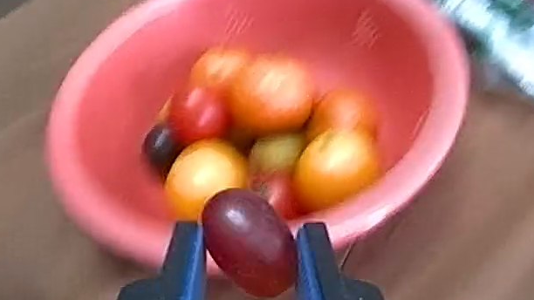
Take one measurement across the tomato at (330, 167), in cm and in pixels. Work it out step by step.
Physical size ≈ 3.7 cm
Endpoints: (294, 186), (375, 145)
Apparent size = √((375 - 294)² + (186 - 145)²) = 91 px
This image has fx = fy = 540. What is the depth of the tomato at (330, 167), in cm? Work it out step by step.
Distance = focal length · physical size / apparent size = 540 · 3.7 / 91 = 22.0 cm
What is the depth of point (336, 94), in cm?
25.2
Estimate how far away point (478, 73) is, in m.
0.267
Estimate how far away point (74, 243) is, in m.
0.264
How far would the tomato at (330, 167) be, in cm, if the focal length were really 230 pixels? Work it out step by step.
Distance = focal length · physical size / apparent size = 230 · 3.7 / 91 = 9.4 cm
